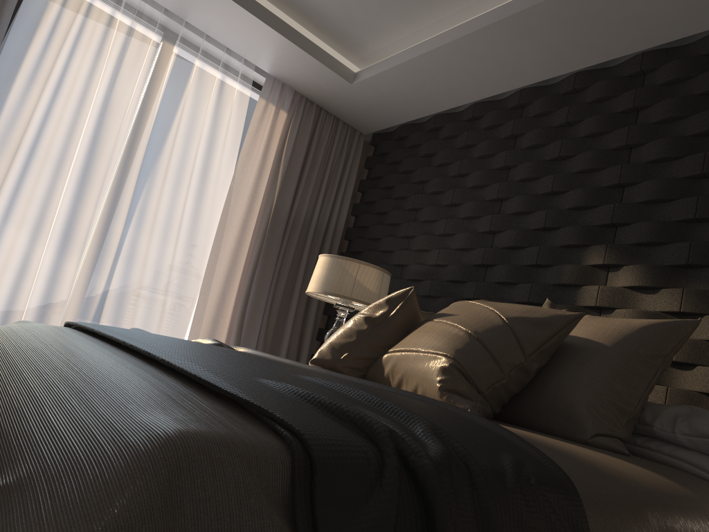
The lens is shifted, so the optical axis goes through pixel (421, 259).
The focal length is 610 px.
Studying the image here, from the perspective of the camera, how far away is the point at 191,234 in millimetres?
3984

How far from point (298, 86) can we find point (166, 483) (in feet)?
13.4

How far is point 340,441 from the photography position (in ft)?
2.61

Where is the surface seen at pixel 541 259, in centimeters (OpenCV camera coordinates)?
(61, 0, 308)

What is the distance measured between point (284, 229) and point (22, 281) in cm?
165

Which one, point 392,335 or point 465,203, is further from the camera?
point 465,203

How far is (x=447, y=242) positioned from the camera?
3.77m

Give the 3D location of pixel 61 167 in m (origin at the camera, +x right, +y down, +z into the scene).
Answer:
(-1.98, -0.51, 3.36)

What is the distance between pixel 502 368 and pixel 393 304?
490 mm

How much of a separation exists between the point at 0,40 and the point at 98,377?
3.04 m

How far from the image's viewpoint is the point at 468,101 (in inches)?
156

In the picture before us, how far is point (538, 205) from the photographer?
324 cm

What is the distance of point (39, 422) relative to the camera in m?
0.78

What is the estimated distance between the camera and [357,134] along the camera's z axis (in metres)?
4.91

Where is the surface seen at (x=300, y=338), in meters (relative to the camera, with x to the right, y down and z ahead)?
(-0.90, 0.59, 4.55)

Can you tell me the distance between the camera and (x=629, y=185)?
285 centimetres

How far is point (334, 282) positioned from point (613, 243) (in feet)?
4.75

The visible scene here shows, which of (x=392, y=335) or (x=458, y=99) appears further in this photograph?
(x=458, y=99)

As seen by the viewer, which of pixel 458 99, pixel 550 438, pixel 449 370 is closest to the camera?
pixel 550 438

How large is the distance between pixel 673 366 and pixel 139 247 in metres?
3.05

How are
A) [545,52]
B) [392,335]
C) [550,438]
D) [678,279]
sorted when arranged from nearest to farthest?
[550,438] < [392,335] < [678,279] < [545,52]

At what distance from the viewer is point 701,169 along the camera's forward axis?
255 cm
